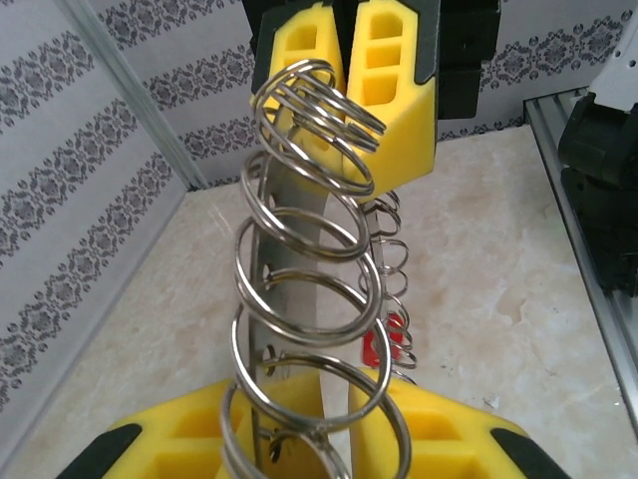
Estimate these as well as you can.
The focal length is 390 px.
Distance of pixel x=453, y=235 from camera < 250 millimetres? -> No
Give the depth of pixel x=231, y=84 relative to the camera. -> About 777 millimetres
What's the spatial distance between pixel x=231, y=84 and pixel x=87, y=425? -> About 632 millimetres
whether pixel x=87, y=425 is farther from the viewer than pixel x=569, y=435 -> Yes
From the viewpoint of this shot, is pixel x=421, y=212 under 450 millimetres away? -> No
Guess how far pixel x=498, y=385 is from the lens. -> About 371 millimetres
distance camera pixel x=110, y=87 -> About 787 millimetres
